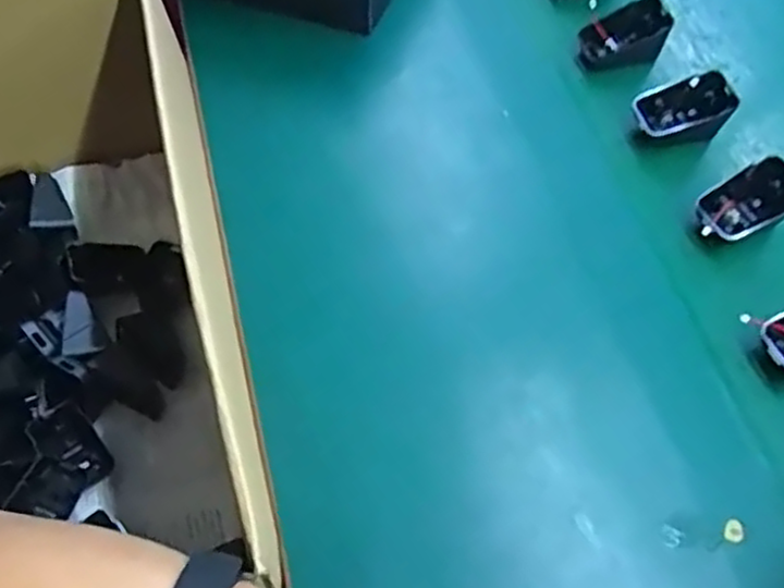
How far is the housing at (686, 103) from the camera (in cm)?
58.5
